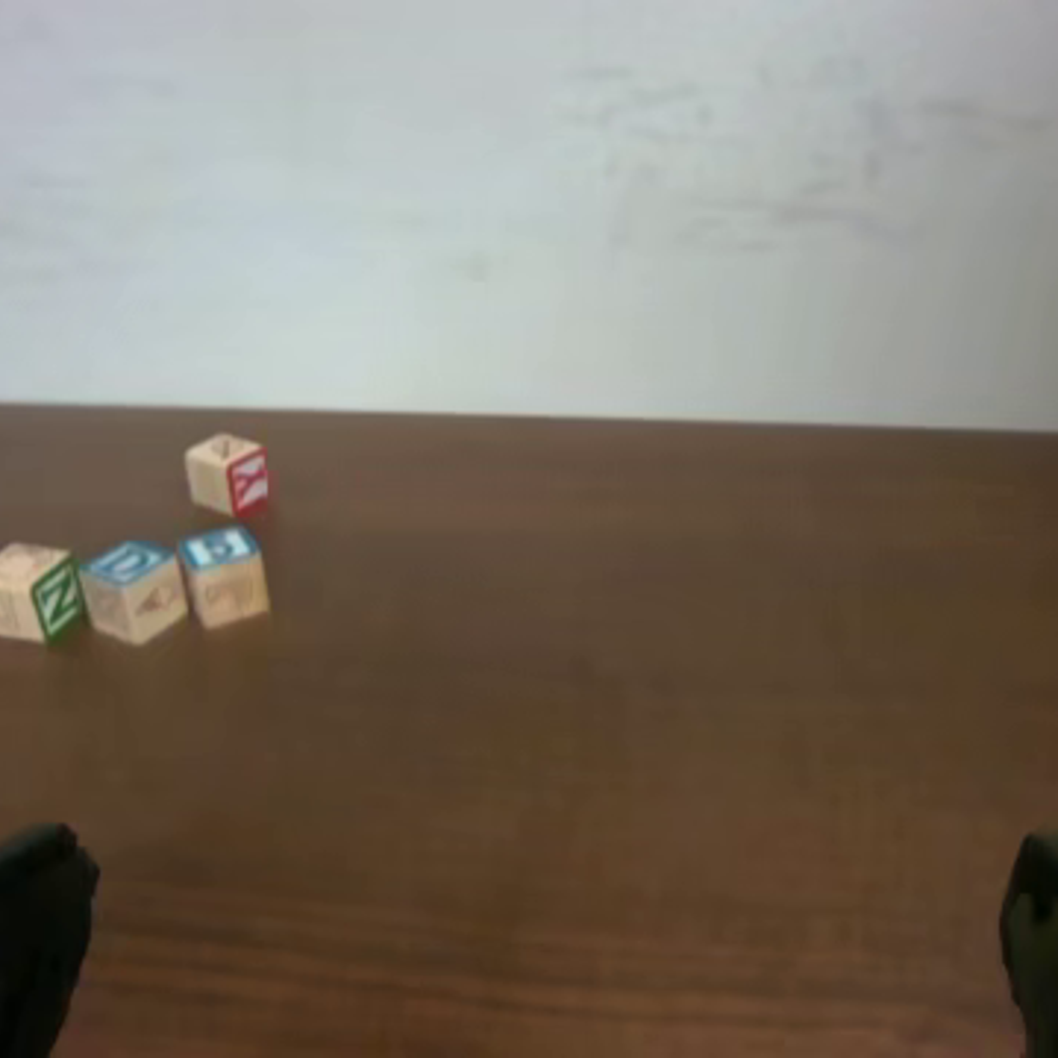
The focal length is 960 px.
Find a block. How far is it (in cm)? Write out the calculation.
Location: (127, 577)
Endpoints: (90, 607), (182, 577)
Apparent span = √((182 - 90)² + (607 - 577)²) = 97 px
Actual span ≈ 4.0 cm
Depth = focal length · actual span / apparent span = 960 · 4.0 / 97 = 39.6 cm
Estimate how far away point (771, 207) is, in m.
0.557
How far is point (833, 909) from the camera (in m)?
0.290
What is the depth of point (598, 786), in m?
0.336
